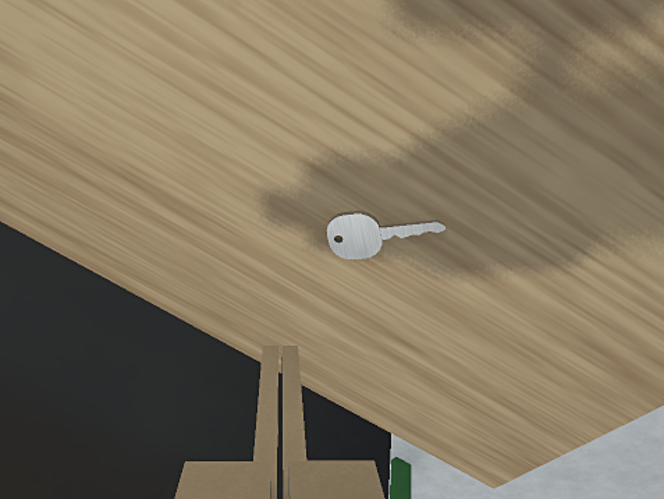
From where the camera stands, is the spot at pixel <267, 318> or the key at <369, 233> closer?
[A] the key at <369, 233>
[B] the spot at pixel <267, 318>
[A]
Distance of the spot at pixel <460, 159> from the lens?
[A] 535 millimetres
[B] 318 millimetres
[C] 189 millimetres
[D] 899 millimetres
[C]
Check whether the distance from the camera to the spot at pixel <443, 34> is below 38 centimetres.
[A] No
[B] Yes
[B]
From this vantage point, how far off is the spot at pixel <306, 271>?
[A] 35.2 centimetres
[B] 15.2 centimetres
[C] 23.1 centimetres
[C]
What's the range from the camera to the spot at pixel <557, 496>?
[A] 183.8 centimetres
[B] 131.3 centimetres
[A]
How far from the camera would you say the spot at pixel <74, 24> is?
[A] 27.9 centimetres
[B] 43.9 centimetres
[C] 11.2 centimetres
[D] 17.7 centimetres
[D]
